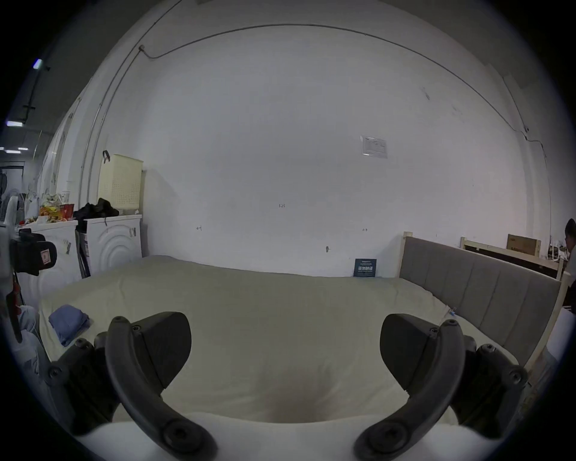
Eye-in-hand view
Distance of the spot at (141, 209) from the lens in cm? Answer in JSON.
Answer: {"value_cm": 123.1}
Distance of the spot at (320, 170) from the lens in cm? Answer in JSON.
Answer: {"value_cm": 113.9}
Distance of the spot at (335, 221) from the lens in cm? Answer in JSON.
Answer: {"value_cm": 116.5}
